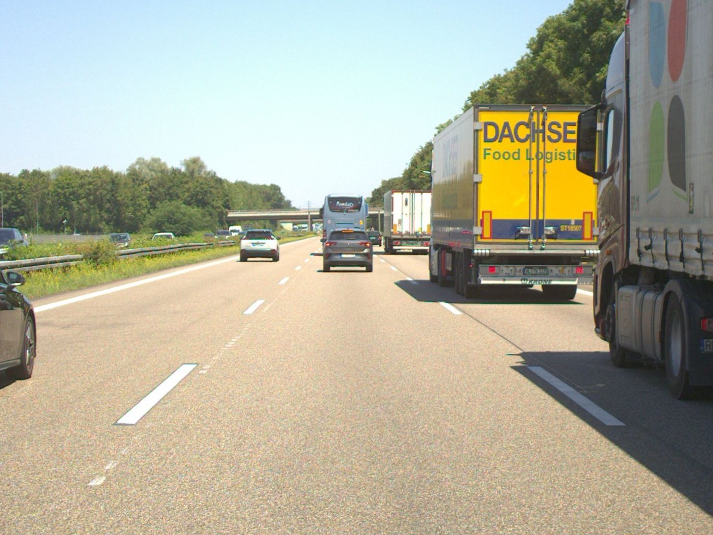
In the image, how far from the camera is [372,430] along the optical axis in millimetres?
13436

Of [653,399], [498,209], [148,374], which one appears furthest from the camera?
[498,209]

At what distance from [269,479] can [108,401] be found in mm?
4966

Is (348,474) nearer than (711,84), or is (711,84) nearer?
(348,474)

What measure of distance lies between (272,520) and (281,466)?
2.08 metres

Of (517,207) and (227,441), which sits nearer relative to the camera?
(227,441)

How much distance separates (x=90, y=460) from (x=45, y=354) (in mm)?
9617

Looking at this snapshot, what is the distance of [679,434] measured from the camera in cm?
1328

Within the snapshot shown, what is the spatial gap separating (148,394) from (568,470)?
19.2 ft

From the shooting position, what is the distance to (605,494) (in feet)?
33.6

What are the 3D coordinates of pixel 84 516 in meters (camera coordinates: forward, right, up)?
(9.40, -1.43, -1.30)

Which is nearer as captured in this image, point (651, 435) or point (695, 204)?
point (651, 435)

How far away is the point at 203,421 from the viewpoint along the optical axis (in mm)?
14085

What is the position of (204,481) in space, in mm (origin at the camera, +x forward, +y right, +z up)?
(10665, -906, -1265)

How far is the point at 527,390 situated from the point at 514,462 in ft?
16.6

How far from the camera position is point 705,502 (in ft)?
32.7

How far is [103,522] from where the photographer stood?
9.35m

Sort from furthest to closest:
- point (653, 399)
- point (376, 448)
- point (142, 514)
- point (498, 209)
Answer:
point (498, 209)
point (653, 399)
point (376, 448)
point (142, 514)

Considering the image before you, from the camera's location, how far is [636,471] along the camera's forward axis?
36.7 feet

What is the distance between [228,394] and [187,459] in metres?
4.61

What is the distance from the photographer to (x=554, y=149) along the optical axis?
34.6m

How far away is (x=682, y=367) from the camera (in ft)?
53.4

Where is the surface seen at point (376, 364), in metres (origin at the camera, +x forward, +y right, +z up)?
(19.68, 0.23, -1.06)
